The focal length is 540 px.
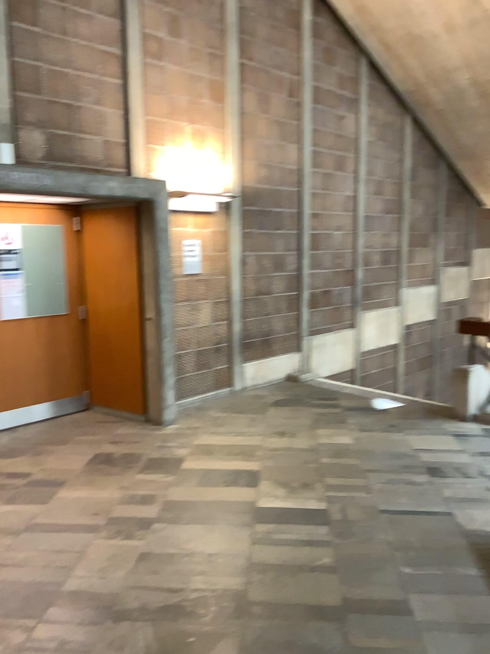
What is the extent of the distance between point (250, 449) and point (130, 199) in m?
2.34

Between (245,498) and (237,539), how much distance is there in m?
0.50

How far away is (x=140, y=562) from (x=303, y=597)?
0.87 m

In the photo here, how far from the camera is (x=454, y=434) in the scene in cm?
465

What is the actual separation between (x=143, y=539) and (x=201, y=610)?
0.71 m

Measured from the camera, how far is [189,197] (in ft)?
16.4

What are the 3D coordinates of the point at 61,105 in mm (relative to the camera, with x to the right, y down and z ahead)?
(-1481, -1742, 4391)

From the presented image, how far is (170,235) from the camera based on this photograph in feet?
16.2

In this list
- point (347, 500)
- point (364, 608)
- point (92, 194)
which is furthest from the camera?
point (92, 194)

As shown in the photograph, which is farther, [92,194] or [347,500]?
[92,194]

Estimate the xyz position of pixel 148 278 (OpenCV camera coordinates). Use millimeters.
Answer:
(-873, -376, 4930)

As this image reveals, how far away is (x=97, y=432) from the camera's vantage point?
16.0 ft

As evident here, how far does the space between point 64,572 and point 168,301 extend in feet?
8.67

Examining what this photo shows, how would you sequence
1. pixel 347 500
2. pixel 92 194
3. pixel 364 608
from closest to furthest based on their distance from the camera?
pixel 364 608 → pixel 347 500 → pixel 92 194

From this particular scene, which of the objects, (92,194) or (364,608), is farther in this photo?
(92,194)

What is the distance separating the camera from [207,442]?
4.54 meters

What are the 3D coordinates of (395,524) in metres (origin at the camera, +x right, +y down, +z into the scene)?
(0.89, 1.20, 3.18)

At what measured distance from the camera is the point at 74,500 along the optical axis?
3.54m

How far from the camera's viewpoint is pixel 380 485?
3684mm

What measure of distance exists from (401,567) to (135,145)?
3985mm

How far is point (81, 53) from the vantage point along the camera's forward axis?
4.48 meters

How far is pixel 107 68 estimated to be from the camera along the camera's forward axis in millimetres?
4664

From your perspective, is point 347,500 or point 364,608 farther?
point 347,500
